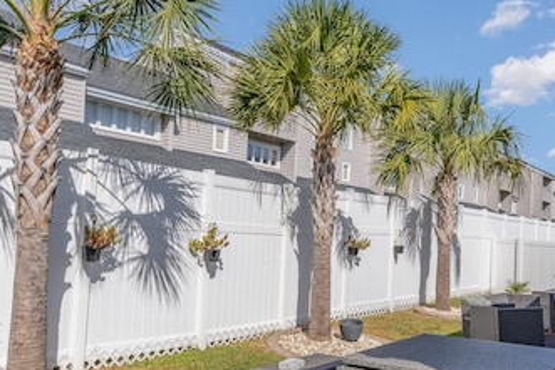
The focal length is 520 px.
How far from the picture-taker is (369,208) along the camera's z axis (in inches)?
455

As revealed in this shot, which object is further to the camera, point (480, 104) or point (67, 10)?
point (480, 104)

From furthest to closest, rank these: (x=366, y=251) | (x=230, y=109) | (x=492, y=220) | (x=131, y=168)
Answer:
1. (x=492, y=220)
2. (x=366, y=251)
3. (x=230, y=109)
4. (x=131, y=168)

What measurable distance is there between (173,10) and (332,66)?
3184mm

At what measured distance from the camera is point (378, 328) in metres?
10.1

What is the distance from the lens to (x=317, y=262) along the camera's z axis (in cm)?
841

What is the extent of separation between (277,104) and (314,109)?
892mm

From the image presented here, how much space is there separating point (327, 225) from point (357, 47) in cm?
281

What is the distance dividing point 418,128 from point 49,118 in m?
8.01

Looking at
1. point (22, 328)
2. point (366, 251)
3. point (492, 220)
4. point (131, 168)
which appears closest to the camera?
point (22, 328)

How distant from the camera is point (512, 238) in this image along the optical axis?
55.3ft

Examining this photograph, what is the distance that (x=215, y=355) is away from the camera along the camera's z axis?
742 cm

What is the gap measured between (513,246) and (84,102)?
1385 cm

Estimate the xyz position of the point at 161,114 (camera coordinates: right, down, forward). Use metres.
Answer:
(-1.56, -0.94, 7.56)

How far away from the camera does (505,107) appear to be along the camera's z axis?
41.3 feet

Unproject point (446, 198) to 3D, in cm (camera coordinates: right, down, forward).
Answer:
(425, 35, 1270)

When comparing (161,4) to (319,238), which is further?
(319,238)

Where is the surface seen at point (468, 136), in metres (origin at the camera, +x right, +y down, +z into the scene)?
(4.58, -1.14, 12.22)

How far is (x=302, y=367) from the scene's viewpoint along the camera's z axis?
4977mm

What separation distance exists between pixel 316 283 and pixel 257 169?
36.4 ft

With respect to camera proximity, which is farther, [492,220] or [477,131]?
[492,220]

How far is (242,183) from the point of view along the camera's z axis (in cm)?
862

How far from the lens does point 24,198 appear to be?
17.4 ft
